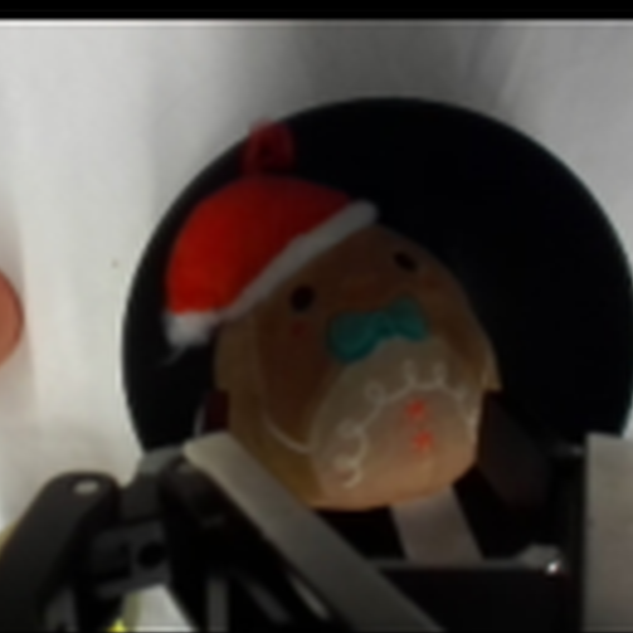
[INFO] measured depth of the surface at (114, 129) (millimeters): 245
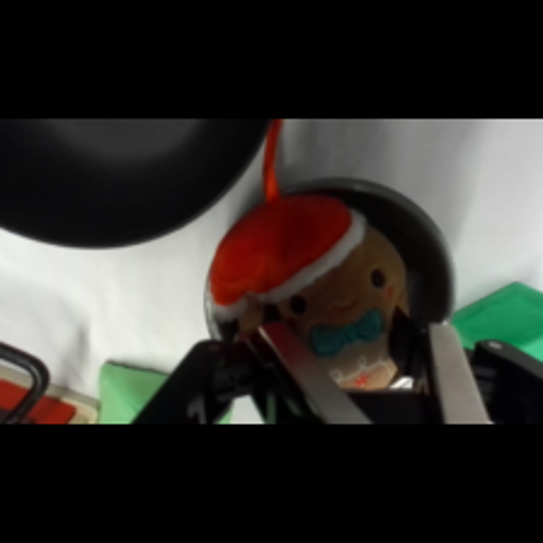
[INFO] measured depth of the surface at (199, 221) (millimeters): 188
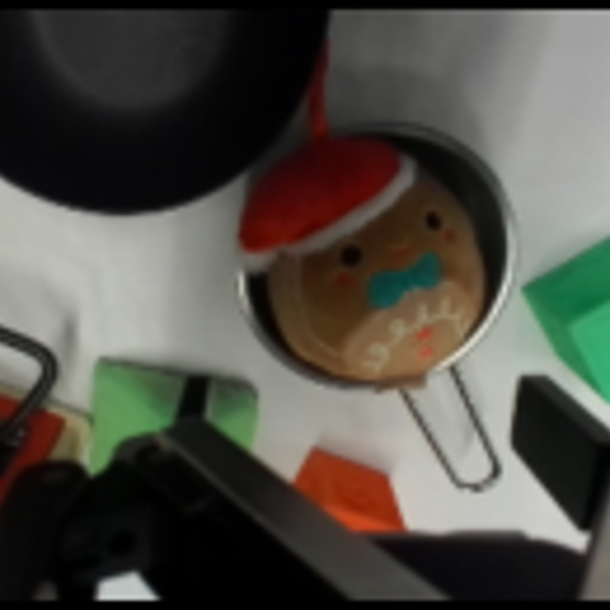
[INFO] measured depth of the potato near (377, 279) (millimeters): 239
